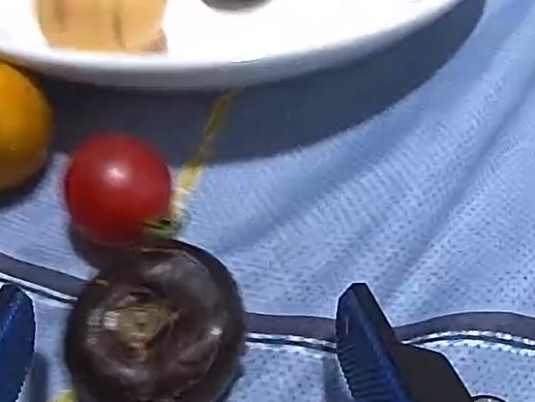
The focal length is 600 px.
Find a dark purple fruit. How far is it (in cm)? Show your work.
Position in the image: (154, 329)
Edge pixels: (71, 312), (237, 367)
Span in pixels = sqrt((237 - 71)^2 + (367 - 312)^2) = 175 px
Physical span ≈ 3.8 cm
Depth = focal length * physical span / span in pixels = 600 * 3.8 / 175 = 13.0 cm
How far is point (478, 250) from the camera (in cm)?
14.6
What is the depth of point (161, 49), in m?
0.195
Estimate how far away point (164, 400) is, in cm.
11.5
